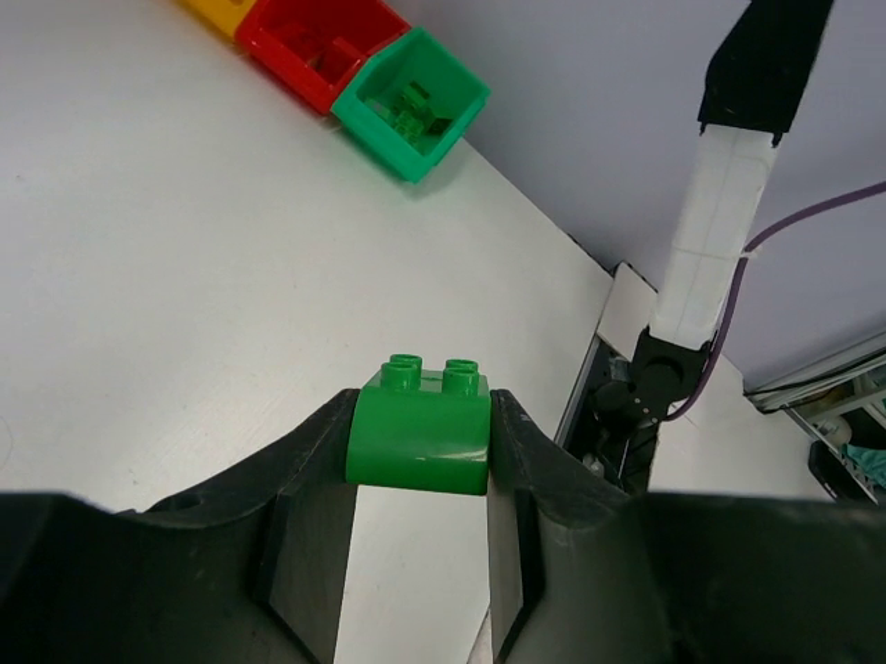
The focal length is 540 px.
### Could you tell me the width of the green container at (413, 97), in inches? Round it. Just the number.
5

### How much distance separates the camera from the red container at (314, 42), in inches? Round it. Just the number.
24

